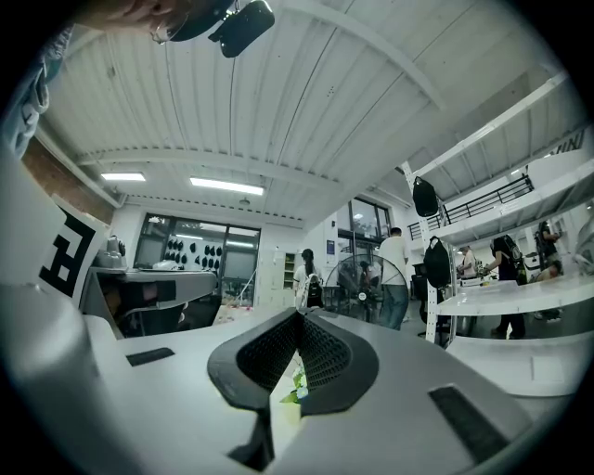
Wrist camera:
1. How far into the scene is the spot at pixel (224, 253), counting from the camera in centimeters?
341
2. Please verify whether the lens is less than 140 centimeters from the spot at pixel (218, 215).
no
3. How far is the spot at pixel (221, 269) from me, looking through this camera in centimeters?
329
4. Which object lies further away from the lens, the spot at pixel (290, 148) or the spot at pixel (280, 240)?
spot at pixel (280, 240)
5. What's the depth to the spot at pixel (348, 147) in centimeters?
165
